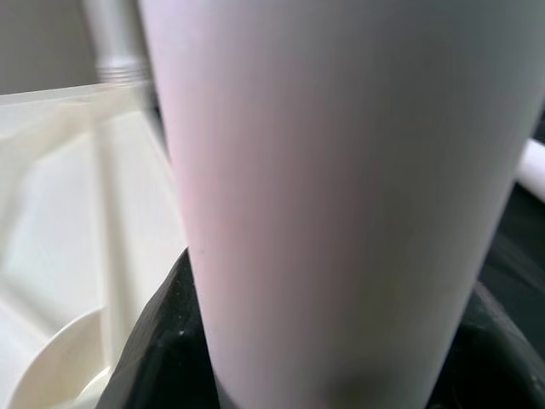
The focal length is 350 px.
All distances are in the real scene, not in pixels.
Distance (the point at column 283, row 252, the point at column 291, row 175) = 12 mm.
Distance (the point at column 514, row 20, the point at column 485, row 123) = 12 mm.
Distance (the point at column 365, row 219, the point at column 341, row 28) = 24 mm.
the point at column 514, row 20 observed depth = 39 mm.
depth of the point at column 485, row 123 = 44 mm.
